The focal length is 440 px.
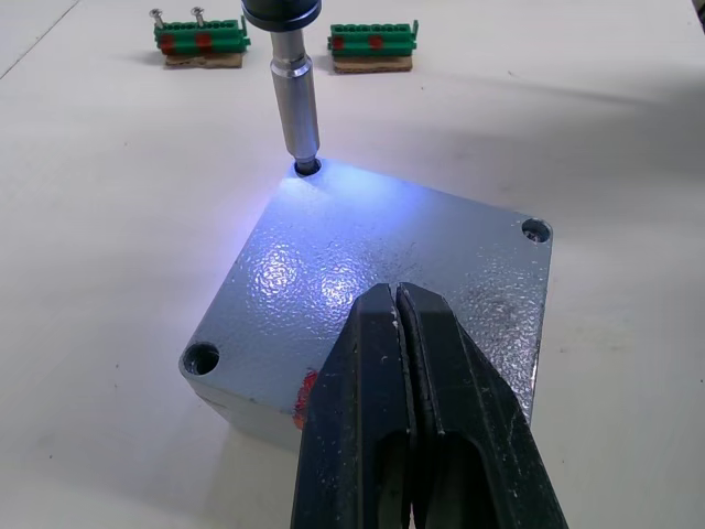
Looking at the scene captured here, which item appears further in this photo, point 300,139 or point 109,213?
point 109,213

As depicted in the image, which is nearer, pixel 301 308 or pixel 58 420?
pixel 301 308

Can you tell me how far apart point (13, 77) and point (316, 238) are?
220mm

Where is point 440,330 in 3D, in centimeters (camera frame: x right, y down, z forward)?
(1.6, 1.2, 7.9)

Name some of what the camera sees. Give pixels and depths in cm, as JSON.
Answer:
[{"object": "lid", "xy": [375, 276], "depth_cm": 11.0}]

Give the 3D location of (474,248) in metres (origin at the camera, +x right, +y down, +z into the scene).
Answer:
(0.032, -0.004, 0.115)

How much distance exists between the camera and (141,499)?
125 mm

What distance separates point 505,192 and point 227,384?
0.487 feet

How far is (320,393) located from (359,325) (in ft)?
0.065

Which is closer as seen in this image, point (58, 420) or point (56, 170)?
point (58, 420)

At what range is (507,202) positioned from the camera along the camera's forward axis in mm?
189

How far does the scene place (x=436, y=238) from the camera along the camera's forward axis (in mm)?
116

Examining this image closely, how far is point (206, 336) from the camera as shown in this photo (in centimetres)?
9.9

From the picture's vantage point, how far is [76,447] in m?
0.131

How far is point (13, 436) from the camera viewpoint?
0.435ft

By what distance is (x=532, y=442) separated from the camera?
0.060 m

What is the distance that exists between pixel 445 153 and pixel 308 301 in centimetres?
12.8

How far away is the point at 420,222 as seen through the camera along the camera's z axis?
119mm
